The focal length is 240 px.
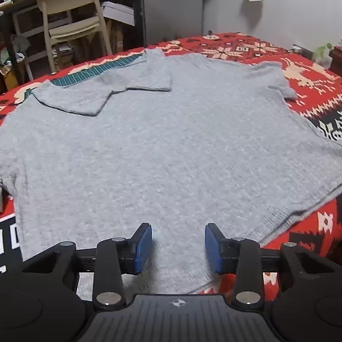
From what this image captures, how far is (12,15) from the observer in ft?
3.83

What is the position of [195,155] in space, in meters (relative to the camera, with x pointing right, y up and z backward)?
(0.025, 0.016, -0.245)

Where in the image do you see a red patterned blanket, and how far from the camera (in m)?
(338, 105), 0.327 m

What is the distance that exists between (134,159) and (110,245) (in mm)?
152

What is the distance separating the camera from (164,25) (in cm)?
153.4

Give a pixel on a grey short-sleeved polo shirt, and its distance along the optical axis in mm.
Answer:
(163, 143), 261 mm

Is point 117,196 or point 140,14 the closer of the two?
point 117,196

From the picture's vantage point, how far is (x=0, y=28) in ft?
3.22

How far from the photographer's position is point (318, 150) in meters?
0.24

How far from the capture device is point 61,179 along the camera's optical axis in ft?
0.75

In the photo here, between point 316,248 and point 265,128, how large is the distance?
0.16 m

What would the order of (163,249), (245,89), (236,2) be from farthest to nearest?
(236,2) > (245,89) > (163,249)

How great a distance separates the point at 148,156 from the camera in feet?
0.81

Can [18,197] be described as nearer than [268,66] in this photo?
Yes

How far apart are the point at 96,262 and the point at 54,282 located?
0.96 inches

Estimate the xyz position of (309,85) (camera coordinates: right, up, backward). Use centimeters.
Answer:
(26.4, 16.7, -37.6)

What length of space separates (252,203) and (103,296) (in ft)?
0.55

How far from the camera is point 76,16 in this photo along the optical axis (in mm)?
1459

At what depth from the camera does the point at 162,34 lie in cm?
158.4
